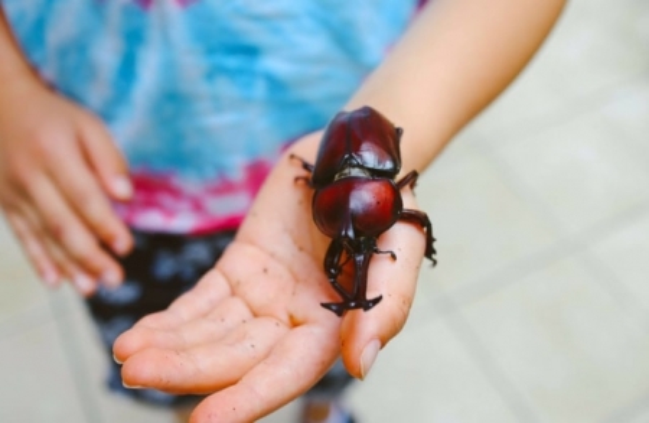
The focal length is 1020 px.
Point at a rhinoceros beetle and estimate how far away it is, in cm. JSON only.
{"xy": [359, 198], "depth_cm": 28.0}
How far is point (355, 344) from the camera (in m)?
0.25
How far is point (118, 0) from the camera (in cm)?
31.0
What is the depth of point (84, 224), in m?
0.35
